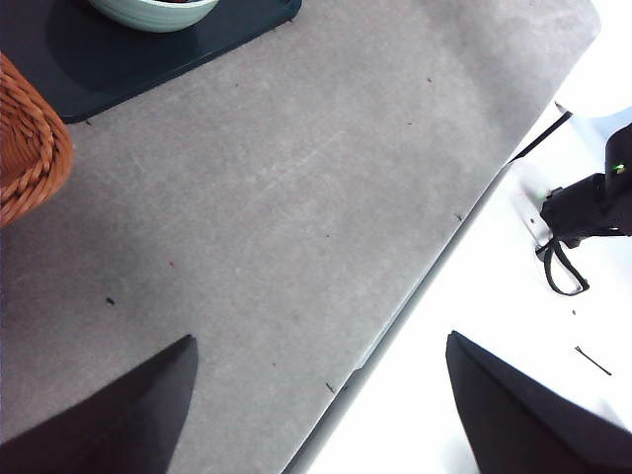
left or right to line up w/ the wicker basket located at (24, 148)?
left
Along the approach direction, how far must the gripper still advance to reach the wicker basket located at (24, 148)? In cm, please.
12.9 cm
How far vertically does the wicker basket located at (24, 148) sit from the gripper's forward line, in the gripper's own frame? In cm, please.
up by 3.3 cm
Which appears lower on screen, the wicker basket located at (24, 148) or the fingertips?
the fingertips
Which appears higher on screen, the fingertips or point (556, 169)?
point (556, 169)
